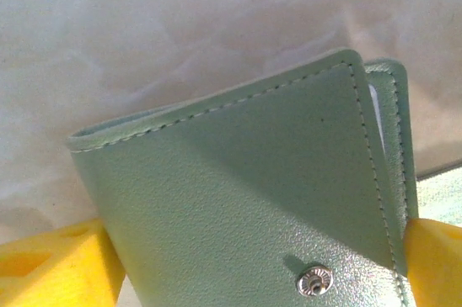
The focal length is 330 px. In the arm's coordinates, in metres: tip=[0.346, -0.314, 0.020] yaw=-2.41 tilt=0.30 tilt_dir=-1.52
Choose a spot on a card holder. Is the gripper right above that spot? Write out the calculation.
Card holder: pixel (243, 194)
Where the gripper would land: (265, 233)
Error right in the picture ≈ -0.008 m
Error up in the picture ≈ 0.021 m
Picture right, in the arm's axes = (cos(yaw), sin(yaw)) = (cos(-2.41), sin(-2.41)) = (-0.744, -0.668)
Picture up, in the arm's axes = (-sin(yaw), cos(yaw)) = (0.668, -0.744)
Move = error right · picture right + error up · picture up = -0.008 · (-0.744, -0.668) + 0.021 · (0.668, -0.744) = (0.020, -0.010) m
New position = tip + move = (0.346, -0.314) + (0.020, -0.010) = (0.366, -0.324) m
Length of the move = √(0.020² + (-0.010)²) = 0.022 m
Lined up (within 0.02 m)? 0.022 ≥ 0.02, so no
